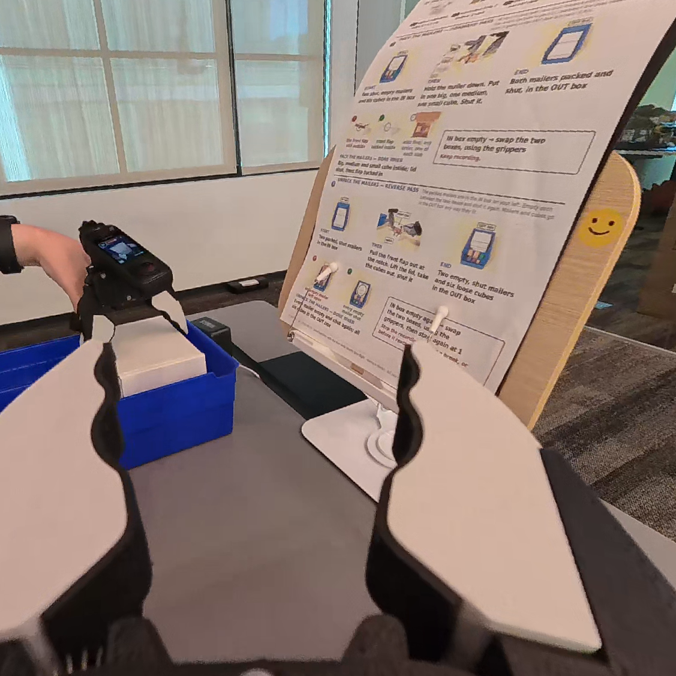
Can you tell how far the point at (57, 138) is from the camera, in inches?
102.1 in
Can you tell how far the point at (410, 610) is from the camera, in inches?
2.8 in
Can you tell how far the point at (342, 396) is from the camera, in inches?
27.8 in
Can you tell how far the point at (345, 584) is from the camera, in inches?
16.3 in
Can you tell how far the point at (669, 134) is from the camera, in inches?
222.5 in
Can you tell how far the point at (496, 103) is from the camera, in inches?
16.4 in
